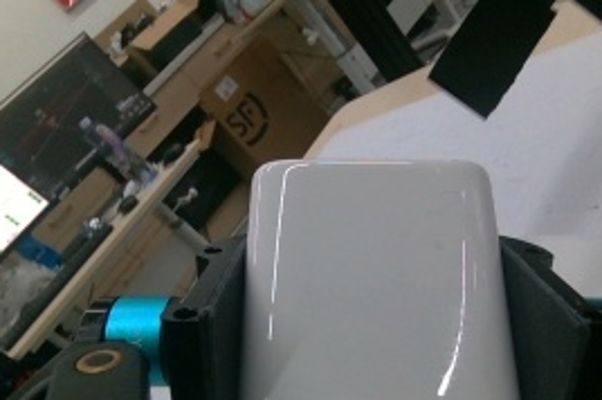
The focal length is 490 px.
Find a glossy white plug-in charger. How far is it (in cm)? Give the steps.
Position in the image: (376, 331)
Edge pixels: (245, 296), (504, 296)
Size in the image = 504 - 245 = 259 px
Actual size ~ 4.0 cm
Distance = focal length * actual size / size in the image = 490 * 4.0 / 259 = 7.6 cm
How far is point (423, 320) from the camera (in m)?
0.07
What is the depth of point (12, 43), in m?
2.49
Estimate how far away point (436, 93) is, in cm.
44.6
